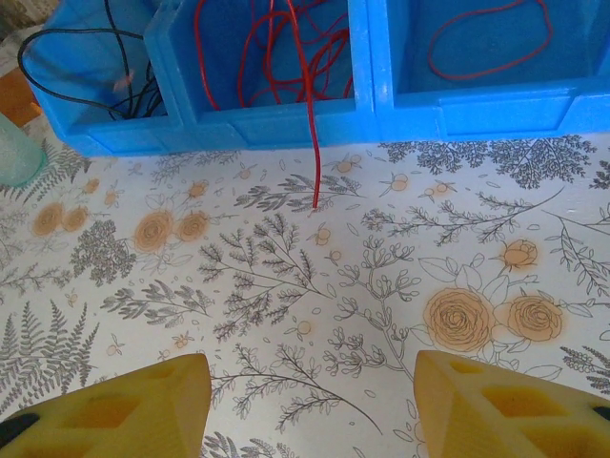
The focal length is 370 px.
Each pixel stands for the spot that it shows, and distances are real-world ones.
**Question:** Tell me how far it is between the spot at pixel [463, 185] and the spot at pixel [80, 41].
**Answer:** 14.8 inches or so.

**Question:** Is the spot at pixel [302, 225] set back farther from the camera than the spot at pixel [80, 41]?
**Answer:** No.

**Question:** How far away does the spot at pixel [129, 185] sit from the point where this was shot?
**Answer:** 14.7 inches or so.

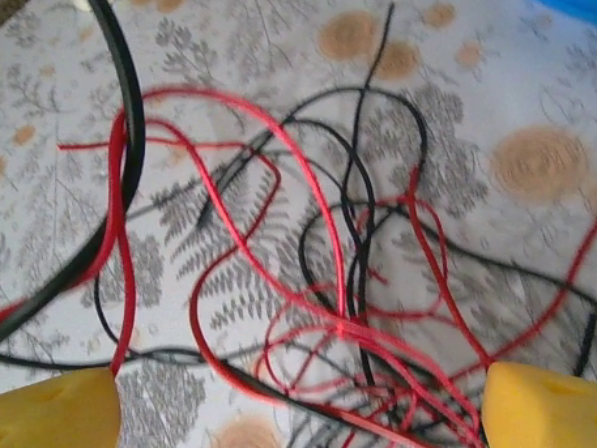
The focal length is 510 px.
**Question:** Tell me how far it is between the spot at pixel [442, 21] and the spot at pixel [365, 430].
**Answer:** 9.0 inches or so.

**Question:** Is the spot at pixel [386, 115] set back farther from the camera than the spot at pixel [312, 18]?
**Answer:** No.

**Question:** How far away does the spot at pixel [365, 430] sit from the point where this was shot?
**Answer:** 8.6 inches or so.

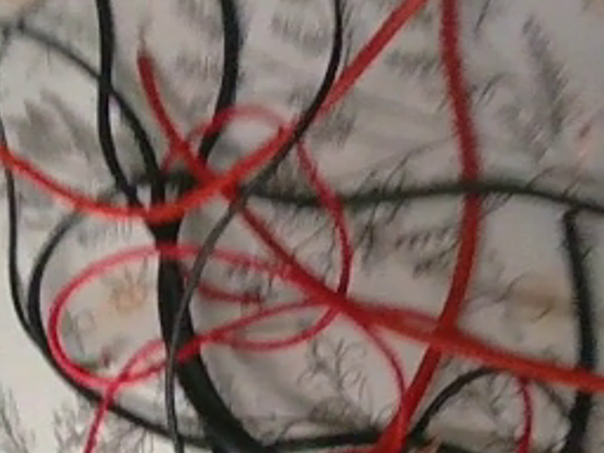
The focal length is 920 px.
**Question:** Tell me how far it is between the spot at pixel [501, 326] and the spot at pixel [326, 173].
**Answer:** 2.0 inches or so.

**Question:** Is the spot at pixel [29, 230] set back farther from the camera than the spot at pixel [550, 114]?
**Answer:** Yes.

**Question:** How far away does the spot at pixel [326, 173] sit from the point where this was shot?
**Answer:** 8.1 inches or so.

